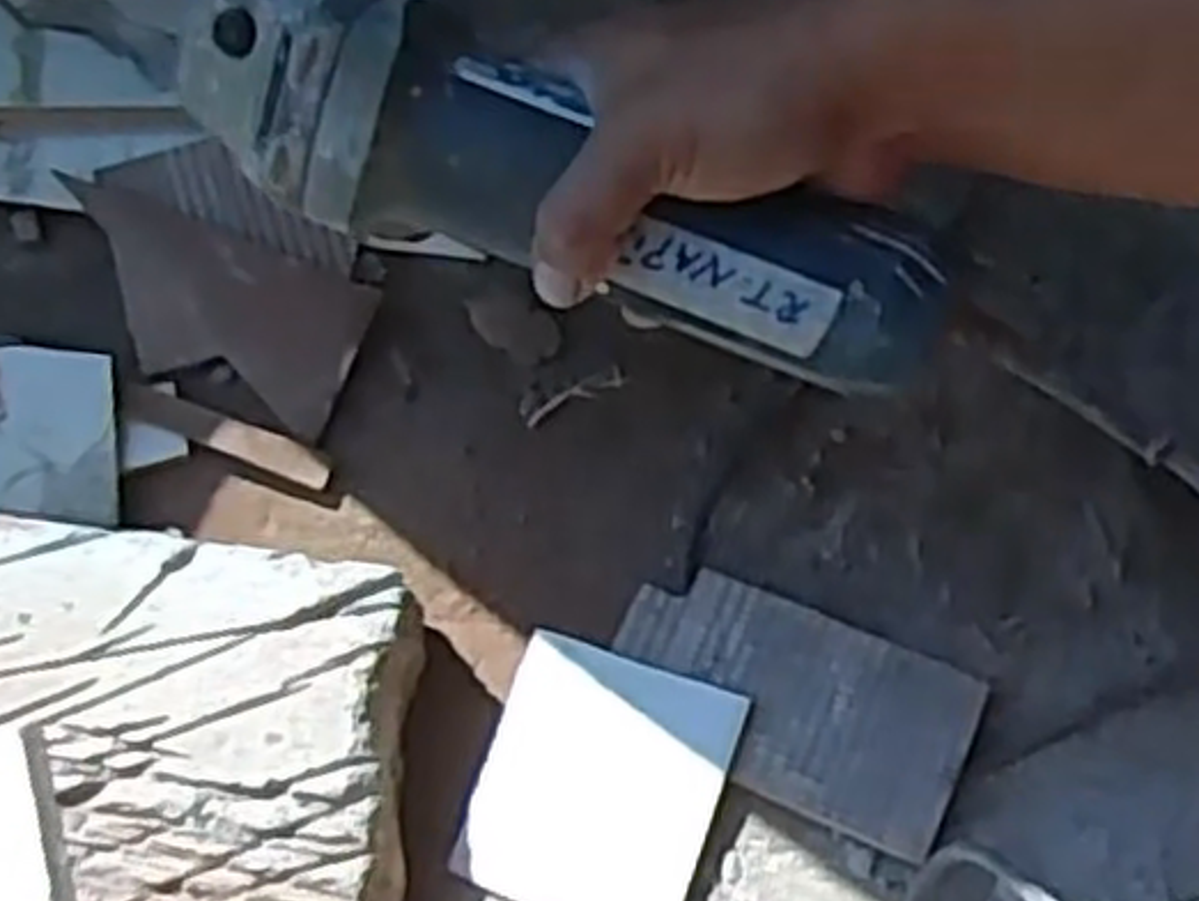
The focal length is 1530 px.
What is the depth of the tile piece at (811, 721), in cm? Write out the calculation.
Endpoints: (615, 635), (959, 775)
Real size ≈ 15.0 cm
Size in the image = √((959 - 615)² + (775 - 635)²) = 371 px
Depth = focal length × real size / size in the image = 1530 × 15.0 / 371 = 61.9 cm
